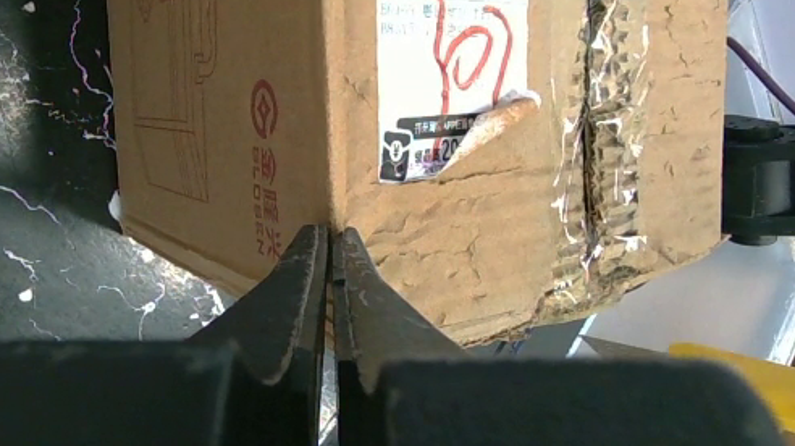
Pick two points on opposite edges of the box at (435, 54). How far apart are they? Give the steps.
Actual size ≈ 25.0 cm
Endpoints: (112, 54), (724, 54)
Size in pixels = 724 - 112 = 612 px
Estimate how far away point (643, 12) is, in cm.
20.2
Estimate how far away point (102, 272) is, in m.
0.297
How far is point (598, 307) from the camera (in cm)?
20.2
